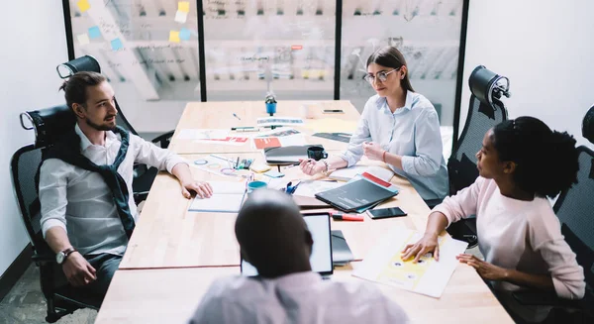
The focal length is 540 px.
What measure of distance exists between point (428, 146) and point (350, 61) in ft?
7.52

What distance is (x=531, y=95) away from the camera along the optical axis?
11.3 feet

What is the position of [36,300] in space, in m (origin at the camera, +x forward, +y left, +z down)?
(2.67, 1.30, 0.69)

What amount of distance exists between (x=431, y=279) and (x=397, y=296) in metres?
0.13

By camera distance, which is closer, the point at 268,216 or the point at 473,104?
the point at 268,216

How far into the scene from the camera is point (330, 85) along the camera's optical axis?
15.0 feet

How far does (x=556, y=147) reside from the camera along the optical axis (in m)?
1.55

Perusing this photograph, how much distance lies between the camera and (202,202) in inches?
80.2

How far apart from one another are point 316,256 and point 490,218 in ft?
2.05

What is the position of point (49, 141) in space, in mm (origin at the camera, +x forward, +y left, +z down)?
(1996, 921, -77)

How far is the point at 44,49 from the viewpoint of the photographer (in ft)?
11.6

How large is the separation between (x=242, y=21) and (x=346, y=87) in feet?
3.41

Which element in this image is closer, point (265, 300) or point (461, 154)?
point (265, 300)

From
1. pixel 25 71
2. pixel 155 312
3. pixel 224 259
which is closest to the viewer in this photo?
pixel 155 312

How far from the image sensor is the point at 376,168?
2424 millimetres

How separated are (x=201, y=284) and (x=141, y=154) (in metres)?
1.06

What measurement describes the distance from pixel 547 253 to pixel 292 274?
38.2 inches

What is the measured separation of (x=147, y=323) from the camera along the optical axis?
1.28 metres

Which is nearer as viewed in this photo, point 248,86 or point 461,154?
point 461,154

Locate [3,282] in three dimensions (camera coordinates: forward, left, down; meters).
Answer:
(2.71, 1.49, 0.61)

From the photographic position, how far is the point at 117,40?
429cm

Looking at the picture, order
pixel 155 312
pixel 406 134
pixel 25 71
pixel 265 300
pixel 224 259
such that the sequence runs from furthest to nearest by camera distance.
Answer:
pixel 25 71 → pixel 406 134 → pixel 224 259 → pixel 155 312 → pixel 265 300

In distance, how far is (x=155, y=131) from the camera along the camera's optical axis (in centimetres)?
453
